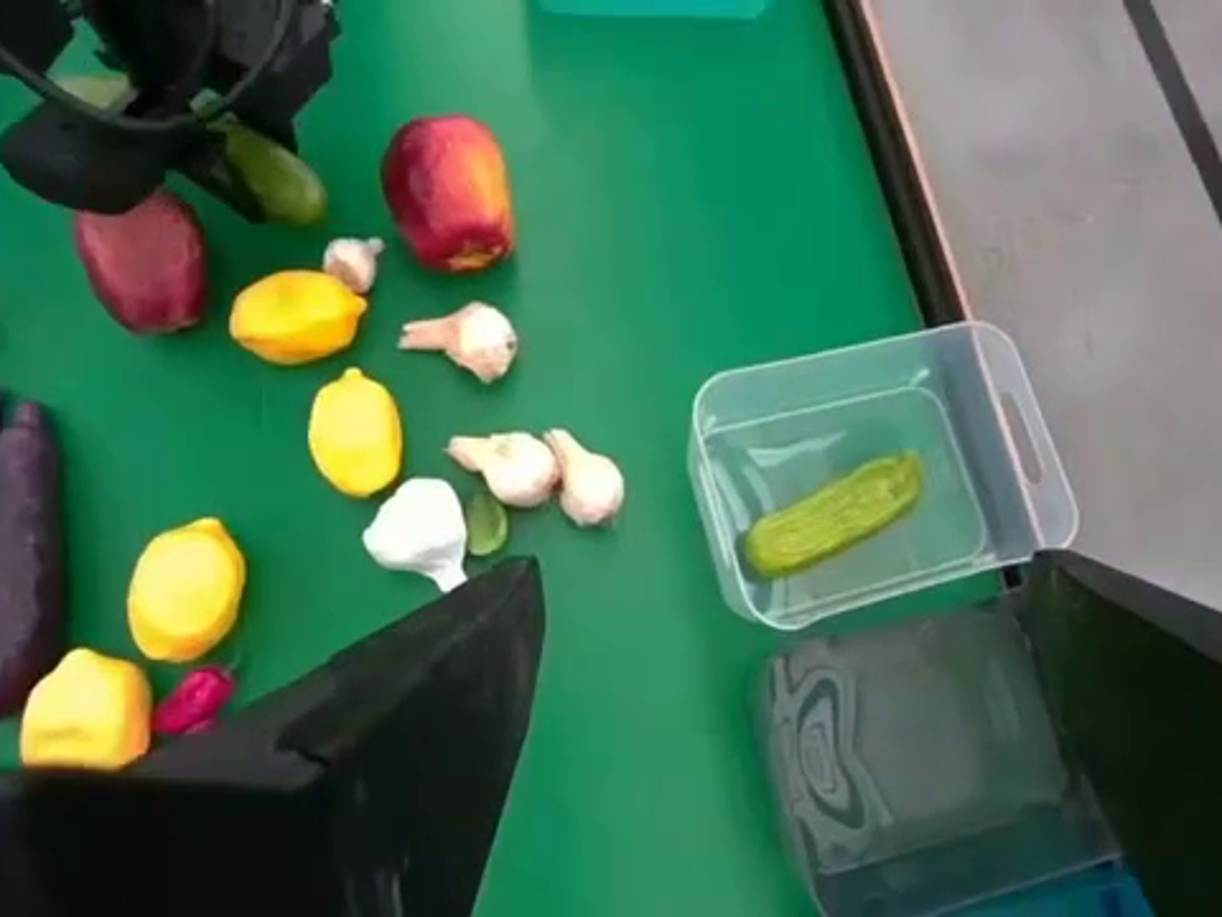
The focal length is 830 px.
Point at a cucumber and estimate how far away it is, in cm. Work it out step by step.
Position in the image: (810, 531)
Edge pixels: (748, 562), (920, 472)
Span in the image = sqrt((920 - 748)^2 + (562 - 472)^2) = 194 px
Real span: about 11.9 cm
Distance from the camera = focal length * real span / span in the image = 830 * 11.9 / 194 = 50.9 cm
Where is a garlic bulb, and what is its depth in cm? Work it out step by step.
Position in the image: (510, 459)
Edge pixels: (504, 434), (504, 503)
Span in the image = 503 - 434 = 69 px
Real span: about 3.9 cm
Distance from the camera = focal length * real span / span in the image = 830 * 3.9 / 69 = 46.9 cm
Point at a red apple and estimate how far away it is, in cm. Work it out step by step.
Position in the image: (449, 199)
Edge pixels: (440, 119), (454, 271)
Span in the image = sqrt((454 - 440)^2 + (271 - 119)^2) = 153 px
Real span: about 8.6 cm
Distance from the camera = focal length * real span / span in the image = 830 * 8.6 / 153 = 46.7 cm
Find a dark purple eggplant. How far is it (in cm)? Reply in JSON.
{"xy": [8, 625], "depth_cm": 40.6}
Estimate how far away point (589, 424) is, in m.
0.523
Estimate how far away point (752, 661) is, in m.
0.502
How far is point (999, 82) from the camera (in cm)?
193.5
